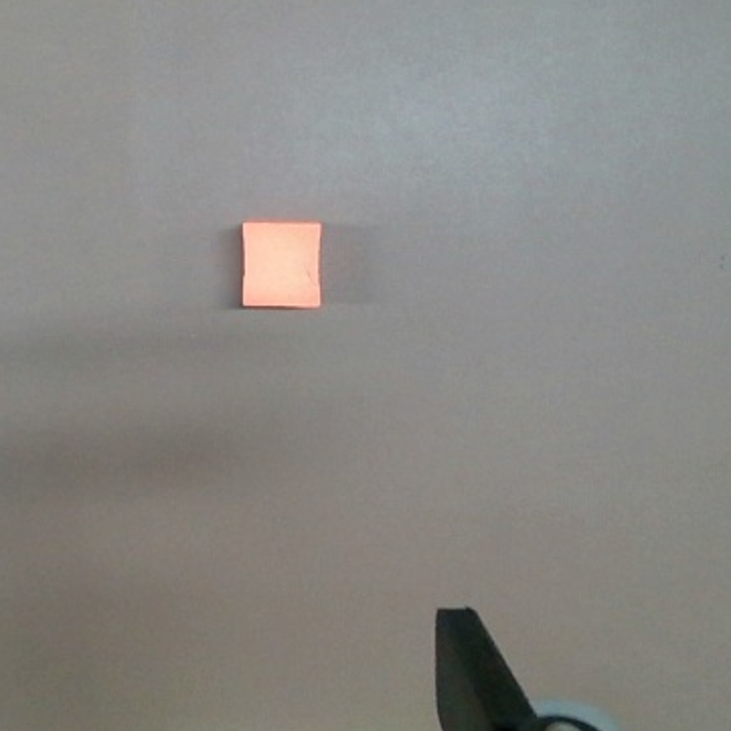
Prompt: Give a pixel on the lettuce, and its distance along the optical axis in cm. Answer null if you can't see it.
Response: null

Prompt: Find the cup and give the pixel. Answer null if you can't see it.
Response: null

